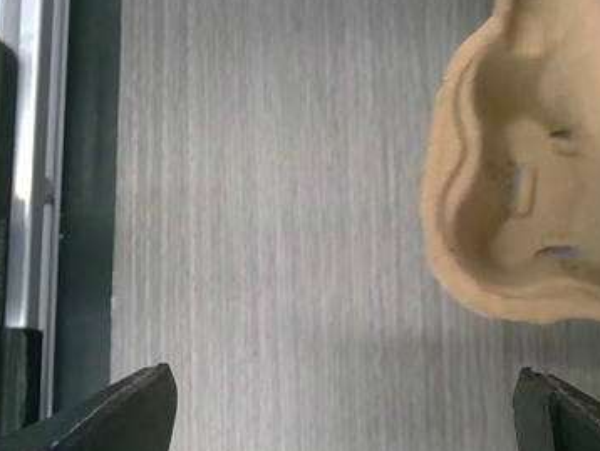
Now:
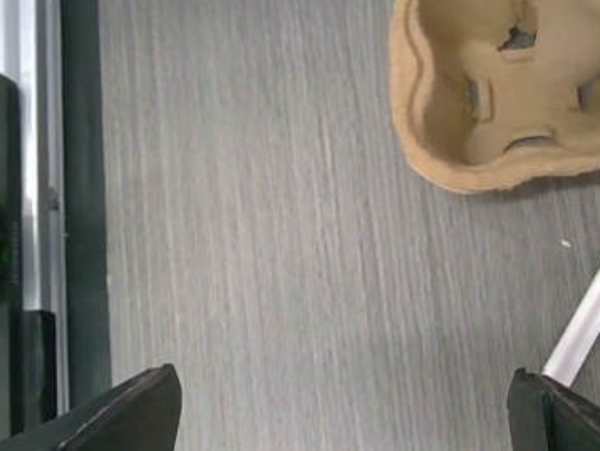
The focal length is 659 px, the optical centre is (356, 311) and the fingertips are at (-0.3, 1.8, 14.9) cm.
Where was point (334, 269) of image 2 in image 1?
[389, 321]
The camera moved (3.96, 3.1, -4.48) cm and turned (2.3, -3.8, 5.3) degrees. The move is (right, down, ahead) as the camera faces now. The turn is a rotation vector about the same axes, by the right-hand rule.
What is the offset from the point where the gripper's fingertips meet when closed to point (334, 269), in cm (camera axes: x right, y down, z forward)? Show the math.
Same point in image 1: (389, 321)
Lens distortion: small
Without the rotation = (389, 321) rotated by (-2.3, 3.8, -5.3) degrees = (435, 342)
Disparity in x = 435 - 334 = 101 px
Pixels from centre = 435 - 356 = 79 px
Depth = (focal length · move right - pixels from centre · move ahead) / disparity = (659 · 3.96 - 79 · (-4.48)) / 101 = (2609.64 - (-353.92)) / 101 = 2963.56 / 101 = 29.3 cm
Right of the camera = (x - centre x) · depth / focal length = (334 - 356) · 29.3 / 659 = -1.0 cm
Down from the camera = (y - centre y) · depth / focal length = (269 - 311) · 29.3 / 659 = -1.9 cm
From the fingertips = (right, down, depth) - fingertips = (-1.0, -1.9, 29.3) - (-0.3, 1.8, 14.9) = (-0.7, -3.7, 14.4) cm
If I closed now, would that point be between the fingertips? no
